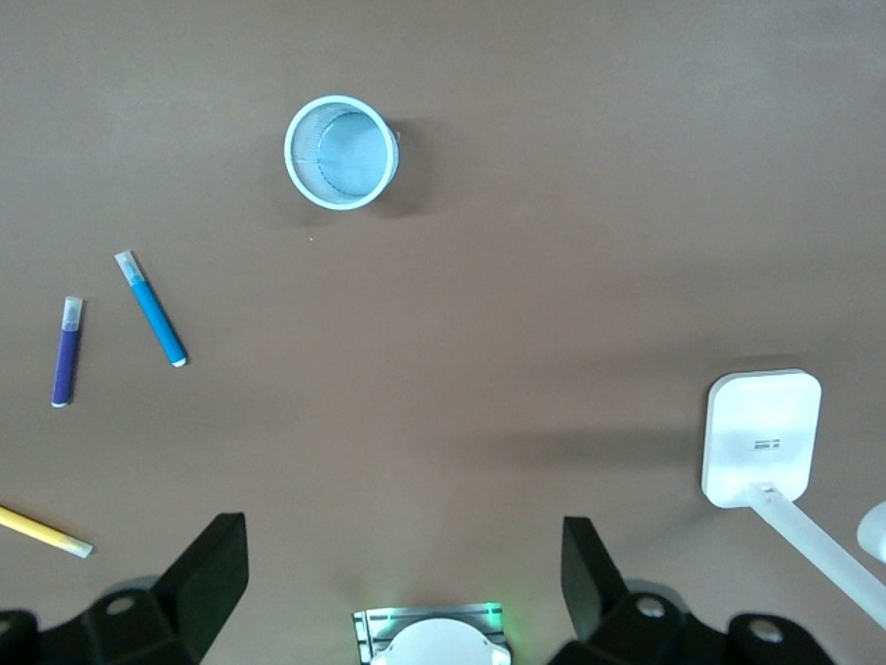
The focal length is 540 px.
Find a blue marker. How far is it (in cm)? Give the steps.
Location: (136, 280)
Edge pixels: (122, 253), (181, 365)
Span in the image = √((181 - 122)² + (365 - 253)²) = 127 px
Actual span ≈ 13.3 cm
Depth = focal length · actual span / span in the image = 540 · 13.3 / 127 = 56.6 cm
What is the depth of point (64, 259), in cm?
56.2
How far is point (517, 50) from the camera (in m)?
0.501
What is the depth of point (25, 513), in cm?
65.6
